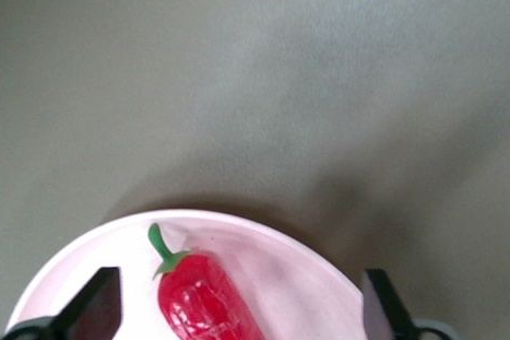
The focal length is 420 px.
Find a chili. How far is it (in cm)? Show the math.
Position in the image: (211, 317)
Opposite edges: (172, 327), (236, 288)
Size in pixels = sqrt((236 - 172)**2 + (327 - 288)**2) = 75 px
True size ~ 3.2 cm
Depth = focal length * true size / size in pixels = 420 * 3.2 / 75 = 17.9 cm
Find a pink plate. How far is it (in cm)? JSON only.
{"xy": [312, 273], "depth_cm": 18.7}
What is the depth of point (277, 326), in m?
0.200
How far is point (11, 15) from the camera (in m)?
0.221
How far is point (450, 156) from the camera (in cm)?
18.8
